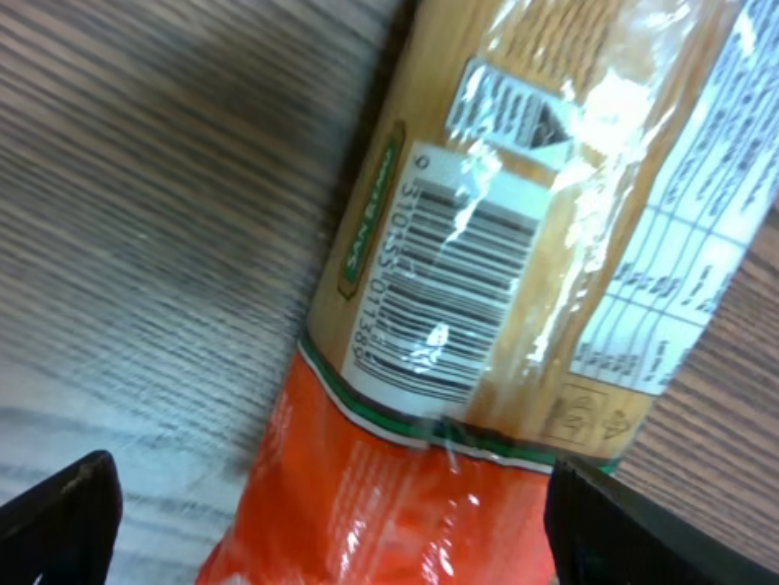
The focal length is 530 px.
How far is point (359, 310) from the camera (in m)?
0.105
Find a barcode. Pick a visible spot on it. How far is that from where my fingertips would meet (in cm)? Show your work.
Where the fingertips would meet: at (329, 482), depth ≈ 9.5 cm
Barcode: at (445, 289), depth ≈ 9.8 cm
Forward = object depth - fingertip depth = 9.8 - 9.5 = 0.3 cm
Right of the fingertips ≈ 2.1 cm
Down from the fingertips ≈ -3.5 cm
Total distance = sqrt(forward^2 + right^2 + down^2) = sqrt(0.3^2 + 2.1^2 + (-3.5)^2) = 4.1 cm
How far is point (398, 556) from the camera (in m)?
0.111
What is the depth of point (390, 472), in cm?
10.7
